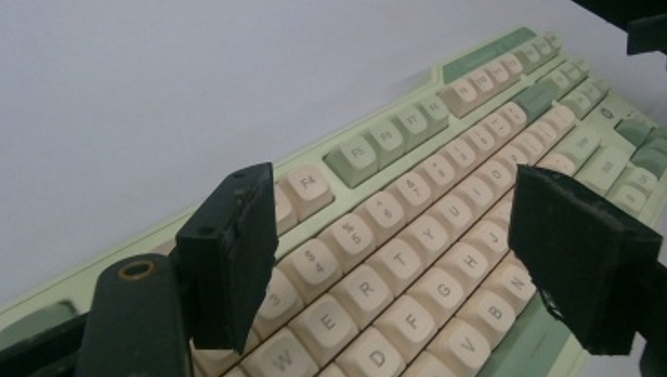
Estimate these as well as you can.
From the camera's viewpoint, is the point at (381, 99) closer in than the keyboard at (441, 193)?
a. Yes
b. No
b
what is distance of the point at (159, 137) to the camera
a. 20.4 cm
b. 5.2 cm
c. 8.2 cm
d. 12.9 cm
a
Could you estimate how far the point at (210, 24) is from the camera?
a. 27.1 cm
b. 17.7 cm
a
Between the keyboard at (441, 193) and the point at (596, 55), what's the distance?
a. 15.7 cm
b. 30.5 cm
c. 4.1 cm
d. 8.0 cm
b
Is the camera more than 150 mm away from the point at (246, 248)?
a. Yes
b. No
b
